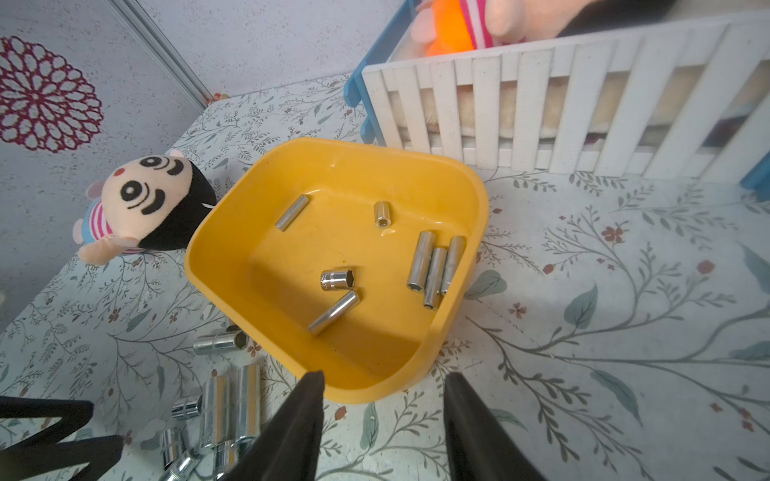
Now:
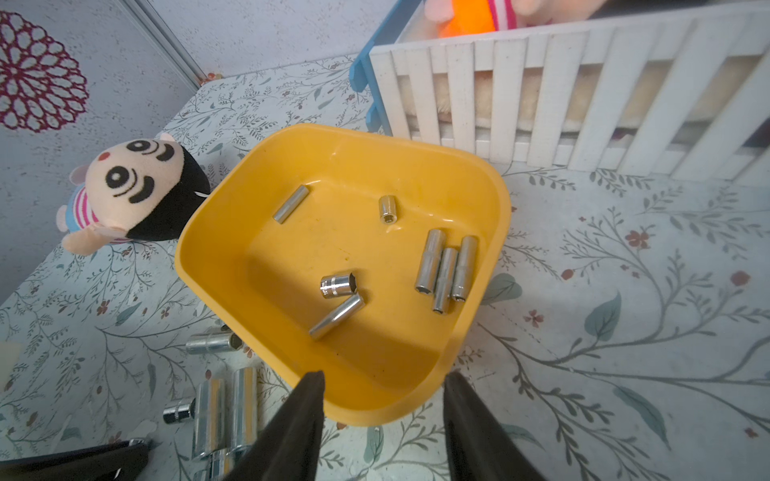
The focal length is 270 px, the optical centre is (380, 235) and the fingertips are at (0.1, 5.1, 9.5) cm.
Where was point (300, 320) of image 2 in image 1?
[300, 319]
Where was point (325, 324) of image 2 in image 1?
[322, 320]
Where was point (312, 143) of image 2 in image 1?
[311, 156]
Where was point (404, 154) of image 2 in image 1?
[396, 163]
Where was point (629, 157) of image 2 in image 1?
[602, 159]
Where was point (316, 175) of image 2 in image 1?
[315, 185]
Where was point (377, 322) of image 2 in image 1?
[372, 318]
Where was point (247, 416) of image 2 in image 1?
[251, 410]
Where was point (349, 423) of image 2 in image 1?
[344, 402]
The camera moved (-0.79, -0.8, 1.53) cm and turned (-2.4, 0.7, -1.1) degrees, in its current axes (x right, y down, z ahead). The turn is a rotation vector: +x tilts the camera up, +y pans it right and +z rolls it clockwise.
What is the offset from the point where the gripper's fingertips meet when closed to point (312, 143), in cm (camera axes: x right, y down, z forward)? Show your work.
In image 1: (311, 156)
Lens distortion: small
Corrected for the turn = (311, 156) rotated by (2.4, -0.7, 1.1) degrees = (308, 142)
Shift in x = 308 - 312 = -4 px, too small to triangulate
Depth by eye ≈ 27.2 cm
Right of the camera ≈ -6.9 cm
Down from the camera ≈ -8.6 cm
Offset = (right, down, depth) - fingertips = (-6.9, -8.6, 27.2) - (0.1, 5.1, 9.5) = (-7.0, -13.7, 17.7) cm
If I closed now, would that point be between the fingertips? no
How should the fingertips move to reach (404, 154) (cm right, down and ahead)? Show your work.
In image 1: (396, 163)
Lens distortion: small, but non-square pixels can throw off triangulation
Depth by eye ≈ 21.3 cm
Right of the camera ≈ 1.8 cm
Down from the camera ≈ -6.0 cm
Offset = (right, down, depth) - fingertips = (1.8, -6.0, 21.3) - (0.1, 5.1, 9.5) = (1.7, -11.1, 11.8) cm
If I closed now, would that point be between the fingertips? no
